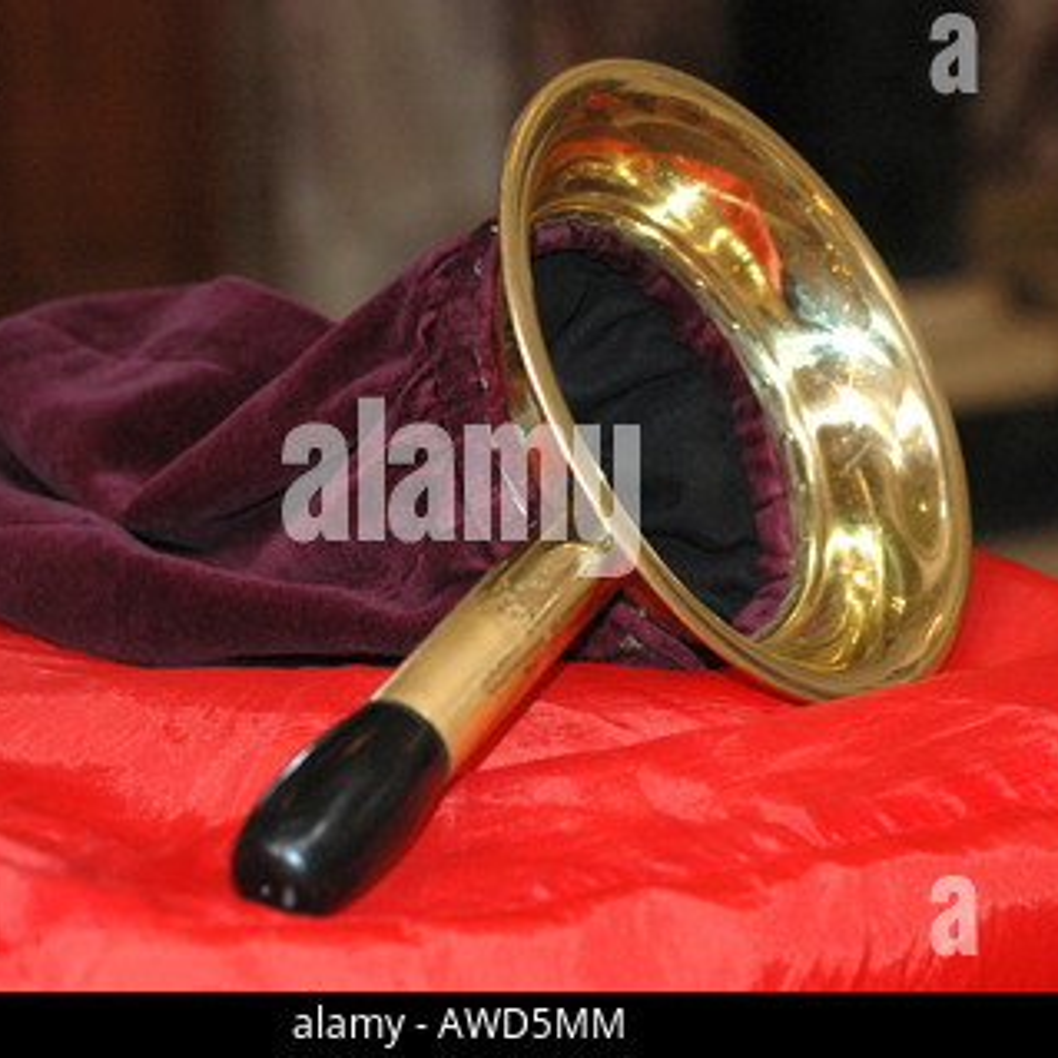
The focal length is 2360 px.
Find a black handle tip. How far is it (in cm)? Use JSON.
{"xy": [343, 810], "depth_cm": 48.4}
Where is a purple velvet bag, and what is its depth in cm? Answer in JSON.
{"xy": [197, 465], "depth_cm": 65.6}
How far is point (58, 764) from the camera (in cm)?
55.8
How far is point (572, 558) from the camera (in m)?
0.559
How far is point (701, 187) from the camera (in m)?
0.686
